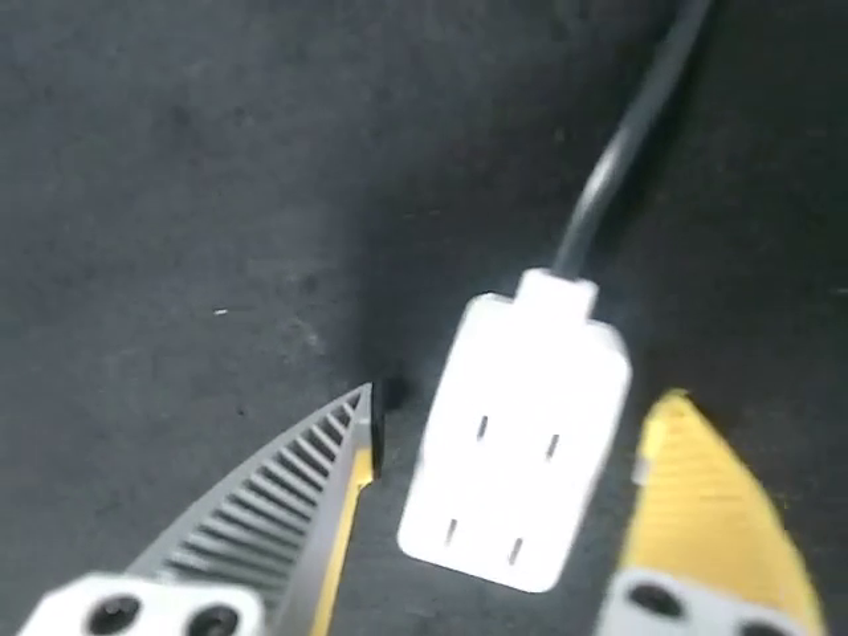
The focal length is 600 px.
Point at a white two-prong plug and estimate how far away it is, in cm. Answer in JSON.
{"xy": [531, 394], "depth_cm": 9.5}
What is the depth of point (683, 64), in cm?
9.2
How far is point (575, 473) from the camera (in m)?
0.098
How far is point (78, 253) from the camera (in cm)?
12.3
